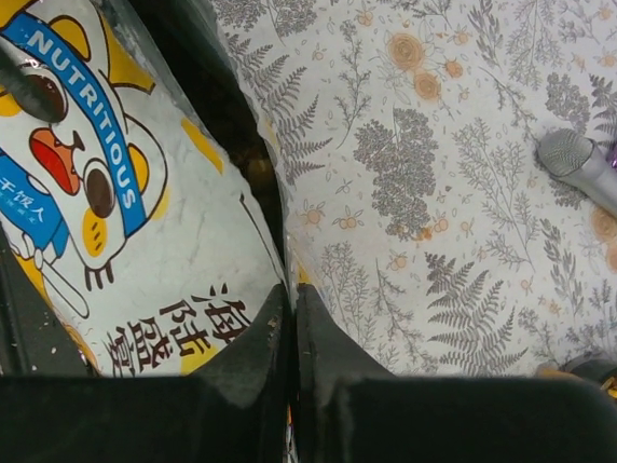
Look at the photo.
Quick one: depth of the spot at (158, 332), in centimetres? 19.6 cm
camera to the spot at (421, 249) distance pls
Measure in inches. 17.8 in
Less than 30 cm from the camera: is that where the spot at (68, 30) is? yep
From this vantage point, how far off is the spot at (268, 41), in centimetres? 43.7 cm
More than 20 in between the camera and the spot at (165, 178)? nope
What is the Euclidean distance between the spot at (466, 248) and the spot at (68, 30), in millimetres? 392 mm
